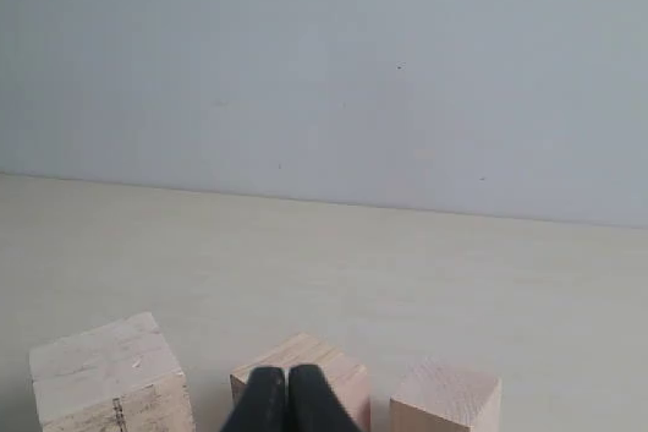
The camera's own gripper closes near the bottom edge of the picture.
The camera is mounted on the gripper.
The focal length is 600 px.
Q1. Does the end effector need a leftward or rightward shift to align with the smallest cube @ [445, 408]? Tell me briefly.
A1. Looks like right.

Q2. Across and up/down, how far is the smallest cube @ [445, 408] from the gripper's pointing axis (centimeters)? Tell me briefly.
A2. Shift 9.4 cm right and 12.9 cm down.

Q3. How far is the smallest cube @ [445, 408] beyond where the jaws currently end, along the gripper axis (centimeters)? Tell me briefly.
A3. Something like 18.1 cm.

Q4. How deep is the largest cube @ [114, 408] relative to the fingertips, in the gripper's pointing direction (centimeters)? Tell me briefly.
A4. About 17.6 cm along the axis.

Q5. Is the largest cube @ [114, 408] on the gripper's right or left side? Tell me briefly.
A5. That's left.

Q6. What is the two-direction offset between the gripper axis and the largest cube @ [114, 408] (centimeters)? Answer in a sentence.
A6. It's 8.7 cm left and 12.5 cm down in the gripper's frame.

